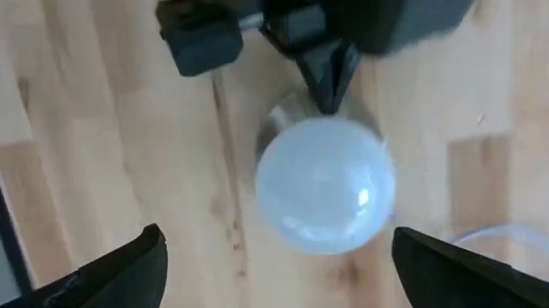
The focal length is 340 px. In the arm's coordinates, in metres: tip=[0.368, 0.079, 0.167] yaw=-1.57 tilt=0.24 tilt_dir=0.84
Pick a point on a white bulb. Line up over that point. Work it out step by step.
White bulb: at (324, 167)
Where the gripper would land: (293, 200)
Offset right in the image ≈ 0.014 m
Offset up in the image ≈ 0.016 m
Image right, in the arm's axes = (cos(yaw), sin(yaw)) = (cos(-1.57), sin(-1.57)) = (0.001, -1.000)
Image up, in the arm's axes = (-sin(yaw), cos(yaw)) = (1.000, 0.001)
Move = offset right × image right + offset up × image up = 0.014 × (0.001, -1.000) + 0.016 × (1.000, 0.001) = (0.016, -0.014) m
Target = tip + move = (0.368, 0.079) + (0.016, -0.014) = (0.384, 0.065) m
Length of the move = √(0.016² + (-0.014)²) = 0.021 m
Already lined up (within 0.02 m)? 0.021 ≥ 0.02, so no
